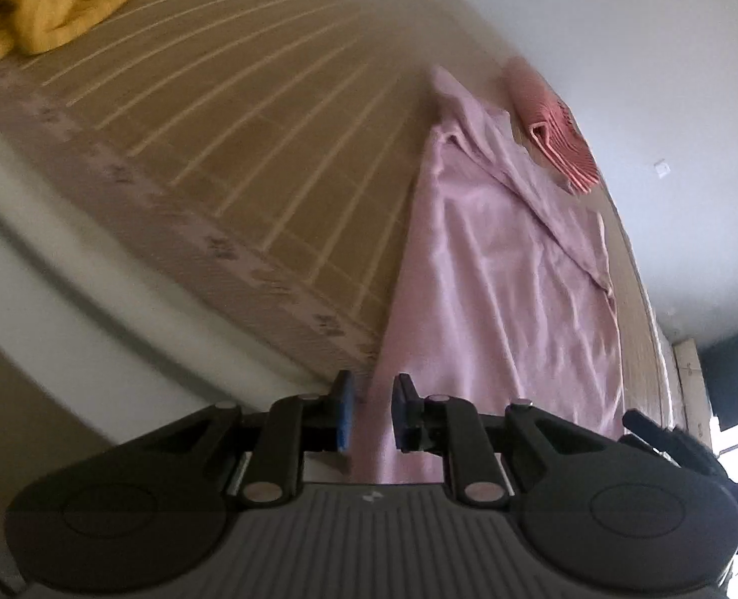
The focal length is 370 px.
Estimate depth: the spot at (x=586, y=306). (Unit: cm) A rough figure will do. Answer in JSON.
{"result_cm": 38}
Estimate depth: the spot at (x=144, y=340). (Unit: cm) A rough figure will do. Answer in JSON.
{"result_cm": 13}
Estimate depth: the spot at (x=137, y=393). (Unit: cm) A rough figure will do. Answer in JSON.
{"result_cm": 12}
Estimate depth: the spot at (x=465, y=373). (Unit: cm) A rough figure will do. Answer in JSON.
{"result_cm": 21}
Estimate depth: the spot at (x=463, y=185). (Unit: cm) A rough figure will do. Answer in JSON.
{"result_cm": 30}
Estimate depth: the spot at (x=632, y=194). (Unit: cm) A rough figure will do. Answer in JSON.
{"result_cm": 178}
